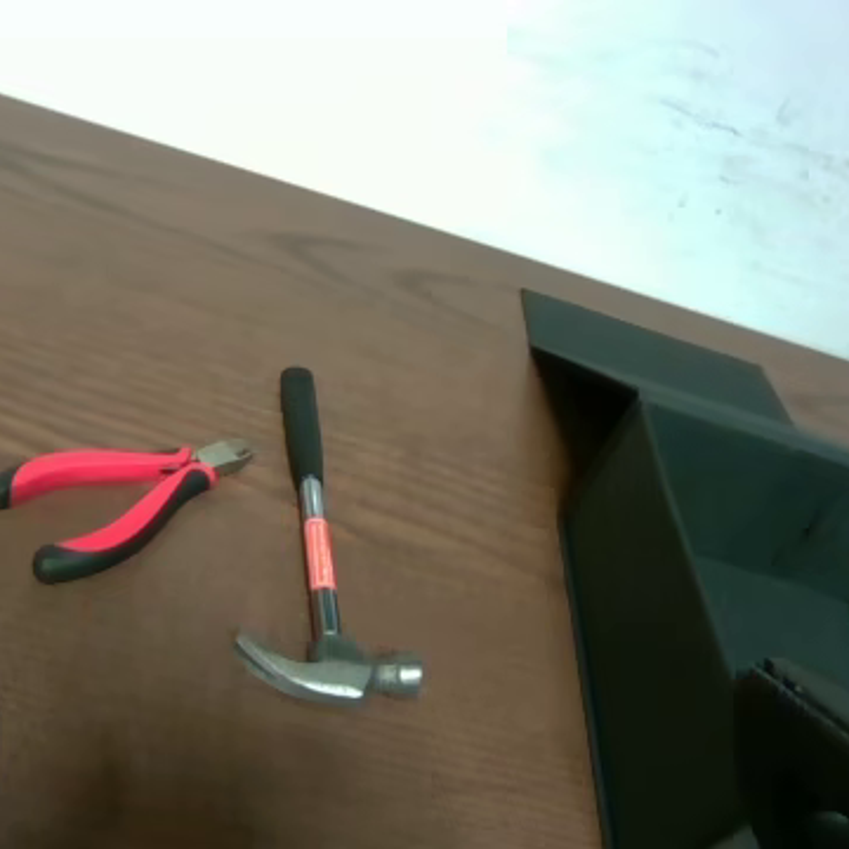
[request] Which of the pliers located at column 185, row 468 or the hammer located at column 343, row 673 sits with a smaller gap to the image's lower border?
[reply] the hammer
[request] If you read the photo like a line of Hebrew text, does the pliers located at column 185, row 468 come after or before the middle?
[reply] after
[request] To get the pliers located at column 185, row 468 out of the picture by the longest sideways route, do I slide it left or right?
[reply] right
